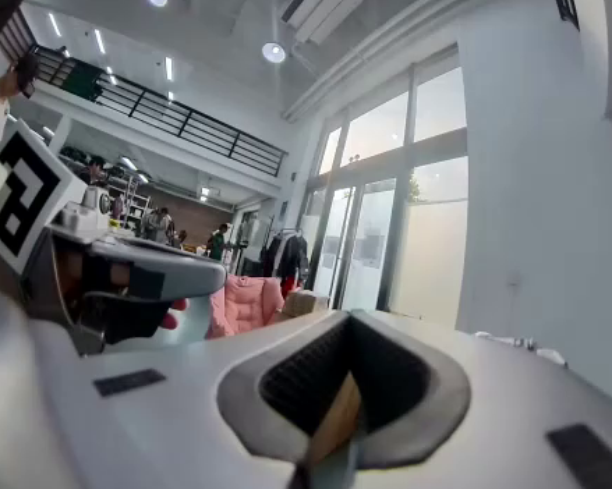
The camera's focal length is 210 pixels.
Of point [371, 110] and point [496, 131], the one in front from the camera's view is point [496, 131].
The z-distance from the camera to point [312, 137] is 4.25 m.
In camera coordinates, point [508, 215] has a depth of 1.04 m.
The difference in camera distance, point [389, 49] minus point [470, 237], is 1.09 m.
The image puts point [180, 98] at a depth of 3.54 m.
